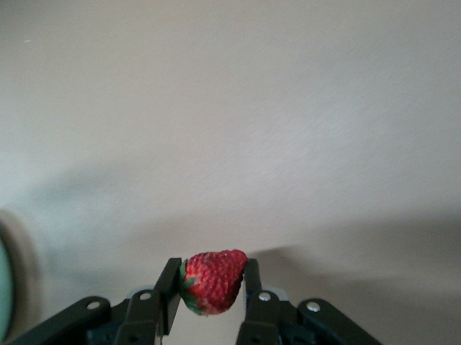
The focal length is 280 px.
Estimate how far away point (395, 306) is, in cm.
15.5
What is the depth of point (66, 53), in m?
0.292
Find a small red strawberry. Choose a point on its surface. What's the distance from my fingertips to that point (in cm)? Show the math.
Where the fingertips would meet: pixel (213, 274), depth ≈ 16.4 cm
Small red strawberry: pixel (210, 276), depth ≈ 13.9 cm
Ahead = object depth − fingertip depth = 13.9 − 16.4 = -2.5 cm
Right of the fingertips ≈ 0.0 cm
Down from the fingertips ≈ -0.8 cm
Distance = √(ahead² + right² + down²) = √((-2.5)² + 0.0² + (-0.8)²) = 2.6 cm
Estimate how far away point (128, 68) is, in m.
0.251
